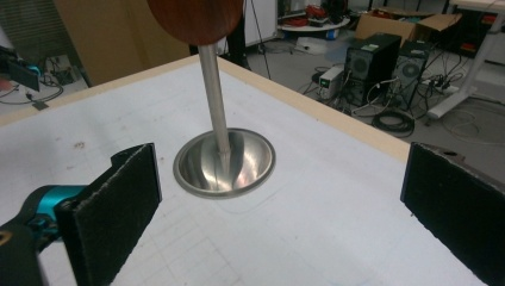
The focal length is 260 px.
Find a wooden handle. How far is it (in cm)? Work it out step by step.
Position in the image: (199, 20)
Endpoints: (159, 22), (237, 22)
Size in the image = 237 − 159 = 78 px
Physical size ≈ 6.2 cm
Distance = focal length × physical size ÷ size in the image = 260 × 6.2 ÷ 78 = 20.7 cm
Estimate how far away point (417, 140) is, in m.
1.400
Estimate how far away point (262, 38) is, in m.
2.618
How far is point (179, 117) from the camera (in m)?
0.477
